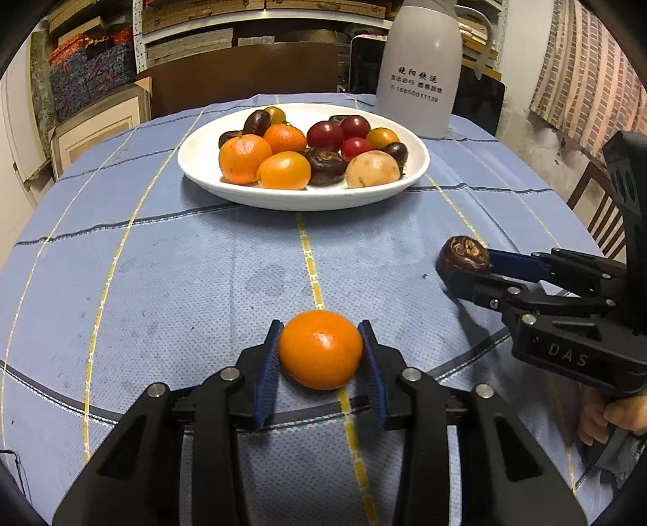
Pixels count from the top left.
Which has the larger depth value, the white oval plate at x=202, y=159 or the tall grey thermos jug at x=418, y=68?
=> tall grey thermos jug
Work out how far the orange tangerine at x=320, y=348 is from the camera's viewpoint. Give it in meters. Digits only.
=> 0.094
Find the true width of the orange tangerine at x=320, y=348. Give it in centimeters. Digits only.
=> 3.6
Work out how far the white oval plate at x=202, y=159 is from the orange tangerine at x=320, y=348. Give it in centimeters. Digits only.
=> 22.7
